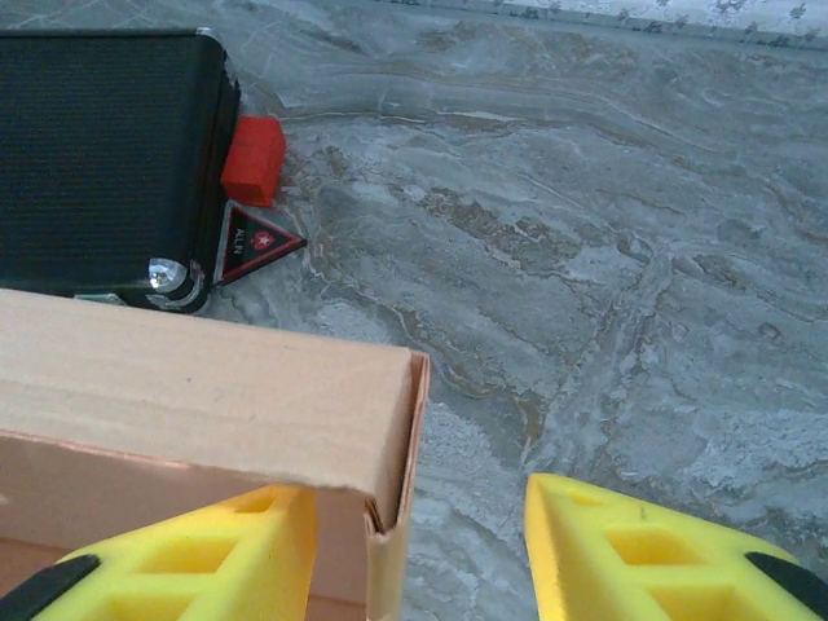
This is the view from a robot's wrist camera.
In the camera view, is neither 'the gripper is left of the red block seen at (252, 158)' nor 'the red block seen at (252, 158) is right of the gripper' false?
Answer:
no
When laying out callouts, which side of the triangular tag seen at (259, 242), left or right, is nearer the gripper?
Answer:
right
Moving the red block seen at (252, 158) away from the photo's centre by pushing: which side is the pusher on, left or right?
Answer:
right
If someone wants the gripper to back off from the triangular tag seen at (259, 242), which way, right or left, should they move it in the camera's view?
Answer:
right
